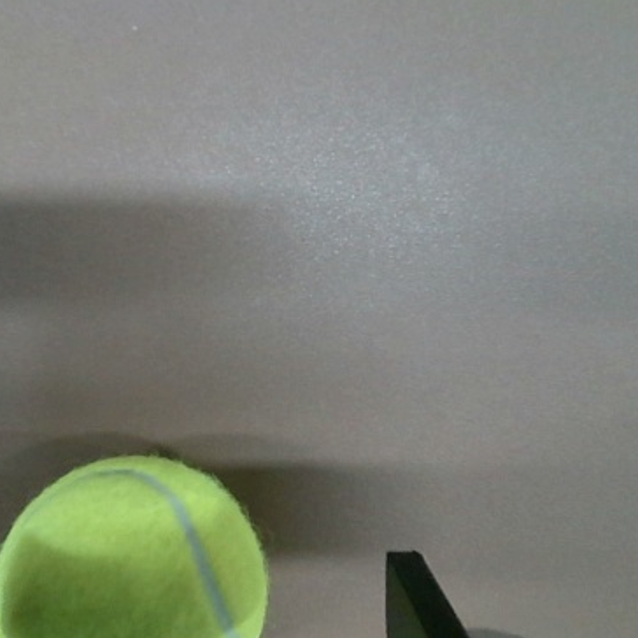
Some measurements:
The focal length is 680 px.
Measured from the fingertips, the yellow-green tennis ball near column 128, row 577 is 21 mm away.
